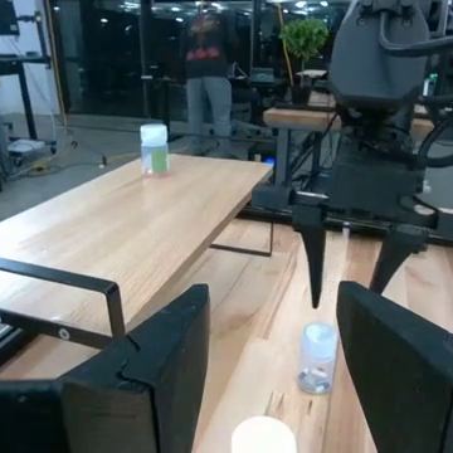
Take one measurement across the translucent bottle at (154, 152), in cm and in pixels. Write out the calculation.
Physical span: about 6.0 cm
Endpoints: (153, 124), (155, 173)
Span in pixels = sqrt((155 - 153)^2 + (173 - 124)^2) = 49 px
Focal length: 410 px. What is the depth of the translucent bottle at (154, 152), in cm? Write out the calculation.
Distance from the camera = focal length * physical span / span in pixels = 410 * 6.0 / 49 = 50.2 cm
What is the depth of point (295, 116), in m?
2.001
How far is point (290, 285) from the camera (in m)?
0.566
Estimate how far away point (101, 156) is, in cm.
405.8
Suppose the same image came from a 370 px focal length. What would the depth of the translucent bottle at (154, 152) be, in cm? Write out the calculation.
Distance from the camera = focal length * physical span / span in pixels = 370 * 6.0 / 49 = 45.3 cm
